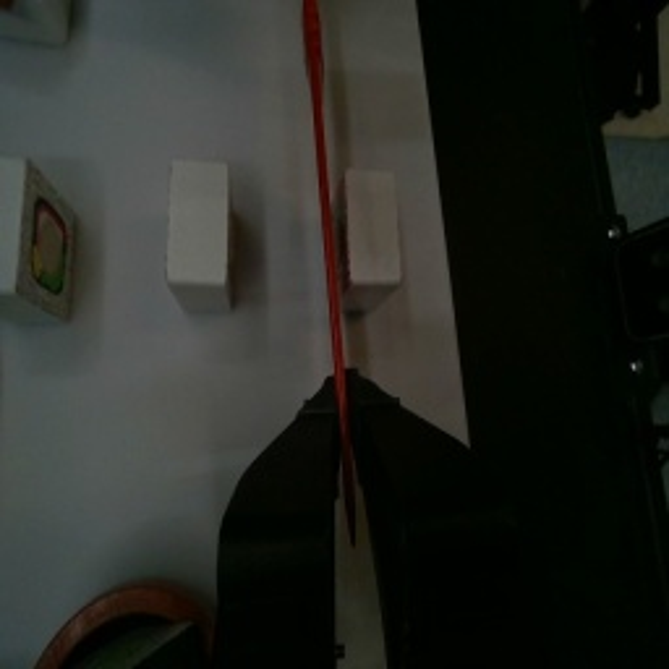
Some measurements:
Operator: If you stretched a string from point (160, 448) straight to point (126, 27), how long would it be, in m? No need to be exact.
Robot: 0.14m.
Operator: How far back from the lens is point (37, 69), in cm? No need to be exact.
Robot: 17cm.
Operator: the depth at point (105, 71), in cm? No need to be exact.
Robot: 18cm.
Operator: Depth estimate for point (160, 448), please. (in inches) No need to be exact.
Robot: 7in.
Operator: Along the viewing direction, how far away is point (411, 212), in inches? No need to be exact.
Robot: 8in.
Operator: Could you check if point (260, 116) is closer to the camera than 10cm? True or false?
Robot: False.
